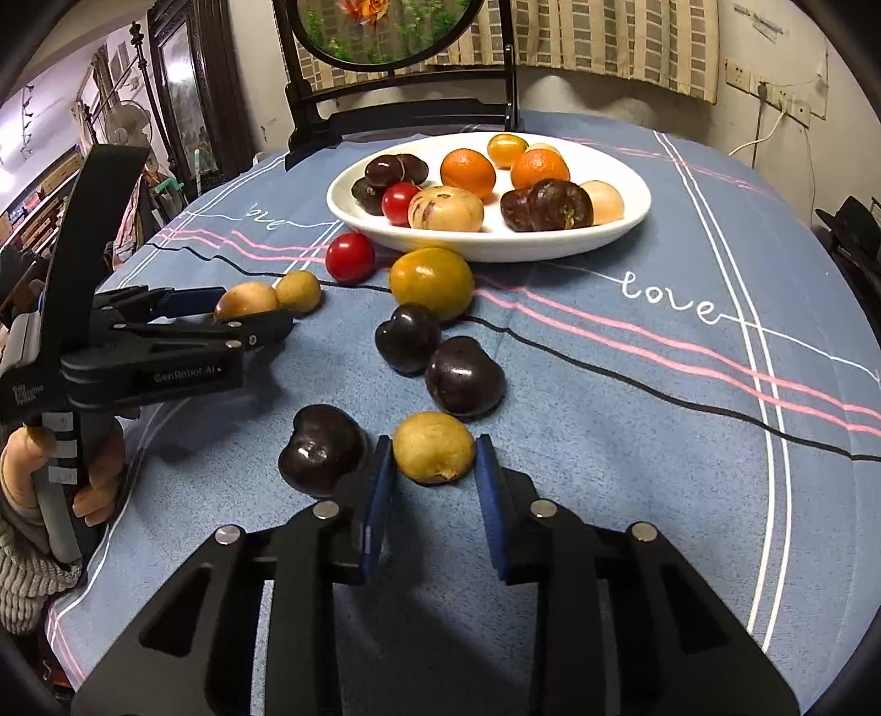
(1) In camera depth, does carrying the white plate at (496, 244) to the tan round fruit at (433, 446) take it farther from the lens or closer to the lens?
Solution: closer
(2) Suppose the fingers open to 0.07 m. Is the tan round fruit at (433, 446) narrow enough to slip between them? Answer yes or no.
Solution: yes
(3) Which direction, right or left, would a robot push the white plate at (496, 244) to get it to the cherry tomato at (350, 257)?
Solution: left
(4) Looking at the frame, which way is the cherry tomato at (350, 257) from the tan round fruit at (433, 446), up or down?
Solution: up
